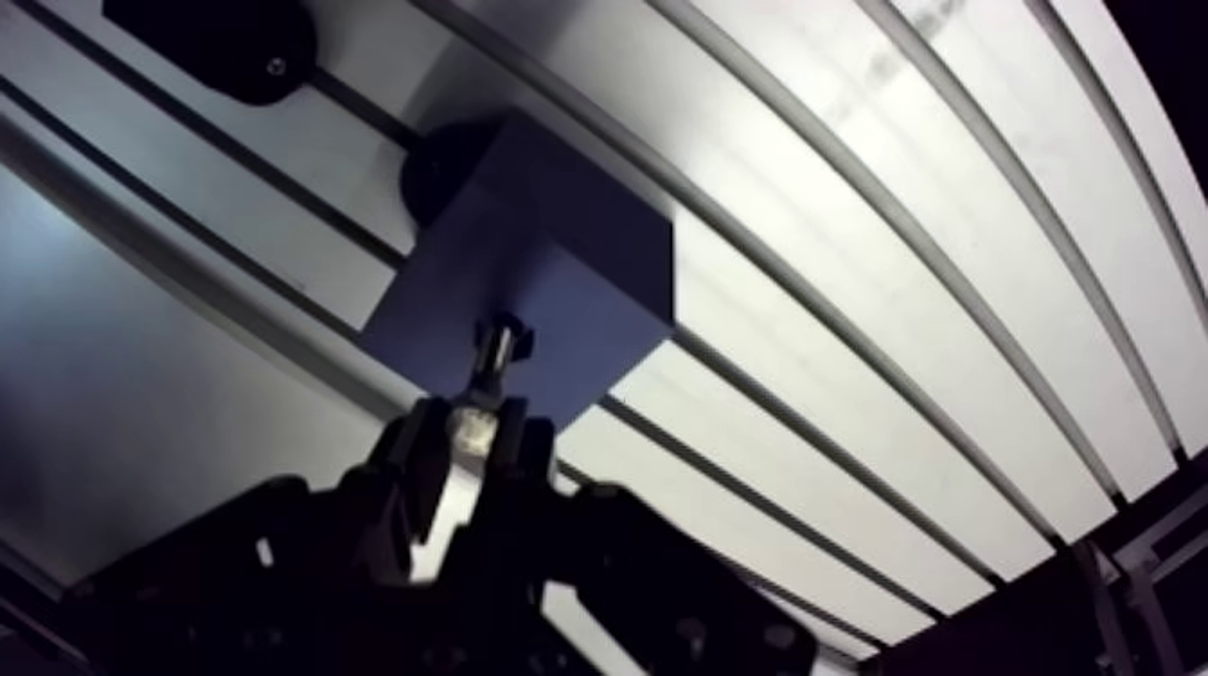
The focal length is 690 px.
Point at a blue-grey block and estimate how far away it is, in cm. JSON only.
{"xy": [547, 247], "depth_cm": 19.1}
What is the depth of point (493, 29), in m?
0.217
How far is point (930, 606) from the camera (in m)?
0.418
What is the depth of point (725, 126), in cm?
23.3
